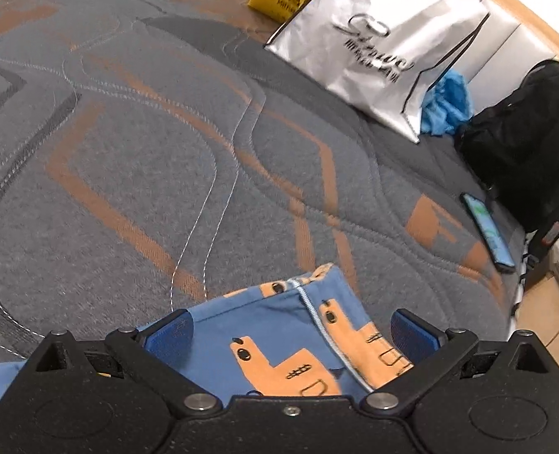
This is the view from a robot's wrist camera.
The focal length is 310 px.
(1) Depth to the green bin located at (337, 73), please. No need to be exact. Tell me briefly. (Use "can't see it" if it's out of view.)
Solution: can't see it
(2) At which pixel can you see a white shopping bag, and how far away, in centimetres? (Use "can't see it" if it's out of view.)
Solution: (376, 47), 41 centimeters
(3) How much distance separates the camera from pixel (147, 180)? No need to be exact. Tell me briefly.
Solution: Seen from the camera, pixel (147, 180) lies at a depth of 22 centimeters.
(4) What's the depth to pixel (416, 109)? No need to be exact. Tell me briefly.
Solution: The camera sees pixel (416, 109) at a depth of 53 centimeters.
